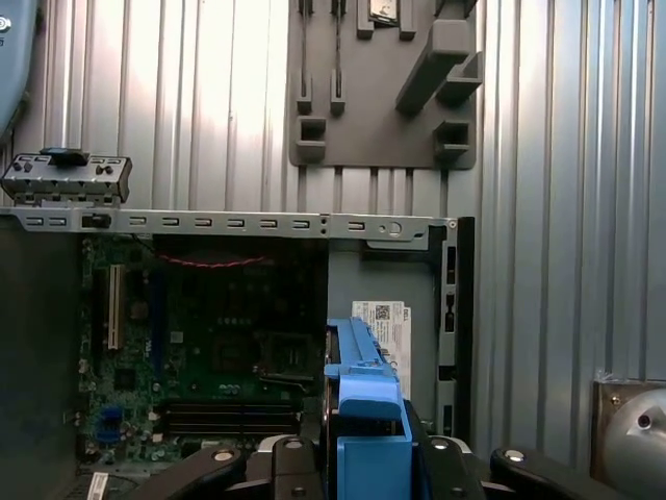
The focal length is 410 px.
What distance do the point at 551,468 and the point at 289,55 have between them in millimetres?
456

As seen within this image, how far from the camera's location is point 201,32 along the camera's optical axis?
1.490 ft

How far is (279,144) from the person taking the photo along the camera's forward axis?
0.46m

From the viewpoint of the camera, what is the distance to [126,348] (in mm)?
425

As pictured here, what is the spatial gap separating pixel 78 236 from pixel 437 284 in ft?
1.19

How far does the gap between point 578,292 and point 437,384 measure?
274mm

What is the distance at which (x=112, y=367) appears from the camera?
1.393 ft

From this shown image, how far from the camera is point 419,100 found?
42.1cm

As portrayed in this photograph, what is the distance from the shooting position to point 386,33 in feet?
1.49

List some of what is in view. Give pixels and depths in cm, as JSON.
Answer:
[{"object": "motherboard", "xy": [223, 344], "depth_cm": 42.9}, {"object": "ribbed counter", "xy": [542, 157], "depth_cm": 46.8}]

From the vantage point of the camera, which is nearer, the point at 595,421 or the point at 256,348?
the point at 256,348

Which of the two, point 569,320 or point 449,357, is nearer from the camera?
point 449,357

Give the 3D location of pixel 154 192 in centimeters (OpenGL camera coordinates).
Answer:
(-19.6, 6.9, -44.9)

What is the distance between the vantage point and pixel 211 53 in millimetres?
455

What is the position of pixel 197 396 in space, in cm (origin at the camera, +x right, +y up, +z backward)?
(-14.2, -14.7, -42.8)

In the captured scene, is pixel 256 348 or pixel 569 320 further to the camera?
pixel 569 320

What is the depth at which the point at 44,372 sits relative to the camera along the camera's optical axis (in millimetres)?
376

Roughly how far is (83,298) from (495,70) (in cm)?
51.5
